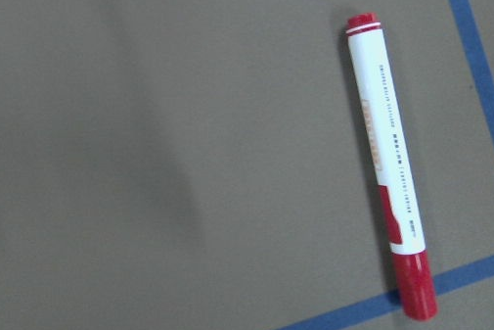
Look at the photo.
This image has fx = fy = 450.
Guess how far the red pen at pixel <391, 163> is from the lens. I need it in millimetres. Approximately 213 millimetres
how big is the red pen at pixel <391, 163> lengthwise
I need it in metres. Approximately 0.151 metres
